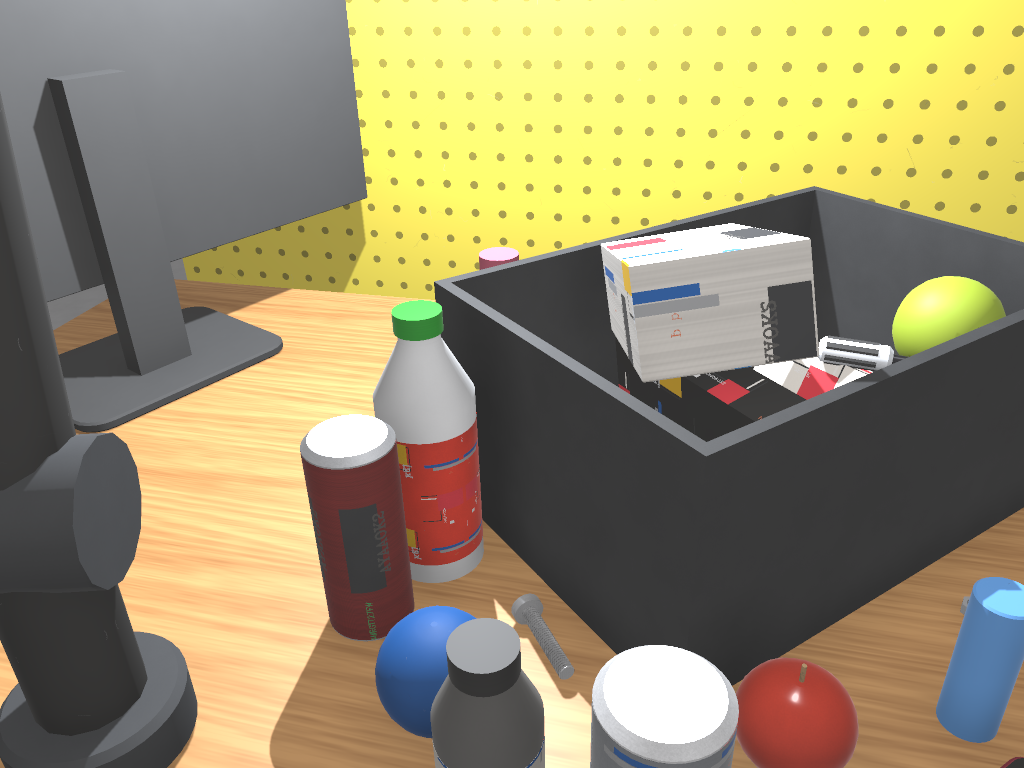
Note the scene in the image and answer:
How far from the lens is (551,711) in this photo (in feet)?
1.526

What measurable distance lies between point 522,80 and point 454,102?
8.4 centimetres

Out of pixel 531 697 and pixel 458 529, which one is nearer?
pixel 531 697

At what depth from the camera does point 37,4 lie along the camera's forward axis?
675 mm

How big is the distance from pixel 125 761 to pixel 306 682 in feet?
0.338

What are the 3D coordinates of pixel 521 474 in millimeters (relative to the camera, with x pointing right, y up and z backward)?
(6, -58, -541)

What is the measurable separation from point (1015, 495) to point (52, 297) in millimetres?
793

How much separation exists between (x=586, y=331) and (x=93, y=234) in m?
0.453

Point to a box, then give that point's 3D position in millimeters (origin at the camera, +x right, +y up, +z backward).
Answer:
[711, 300], at (107, 45, -454)

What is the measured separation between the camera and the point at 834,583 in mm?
496

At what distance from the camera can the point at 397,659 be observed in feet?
1.396

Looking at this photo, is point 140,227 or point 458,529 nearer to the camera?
point 458,529

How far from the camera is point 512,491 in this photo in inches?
22.02

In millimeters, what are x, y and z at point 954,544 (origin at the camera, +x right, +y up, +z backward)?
(298, -108, -569)

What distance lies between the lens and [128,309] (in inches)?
30.74

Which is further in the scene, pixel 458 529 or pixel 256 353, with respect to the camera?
pixel 256 353

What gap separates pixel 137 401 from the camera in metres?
0.766

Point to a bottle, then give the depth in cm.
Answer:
(433, 445), 50.7 cm

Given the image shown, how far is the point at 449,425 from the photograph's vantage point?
1.659 ft
